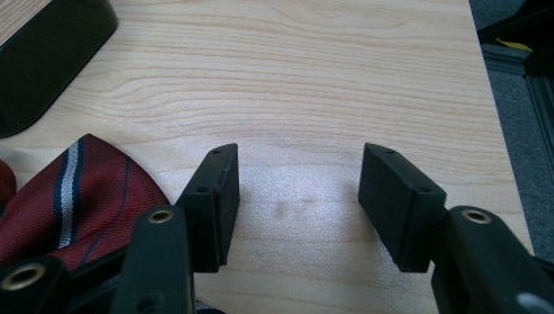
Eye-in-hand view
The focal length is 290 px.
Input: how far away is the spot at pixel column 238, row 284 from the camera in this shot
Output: Maybe 4 inches.
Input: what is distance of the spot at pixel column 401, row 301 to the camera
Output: 4 inches or so.
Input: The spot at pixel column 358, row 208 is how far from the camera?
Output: Roughly 4 inches from the viewpoint.
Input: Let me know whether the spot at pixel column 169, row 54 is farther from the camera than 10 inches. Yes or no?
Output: no
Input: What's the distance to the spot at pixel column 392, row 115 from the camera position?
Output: That's 5 inches.
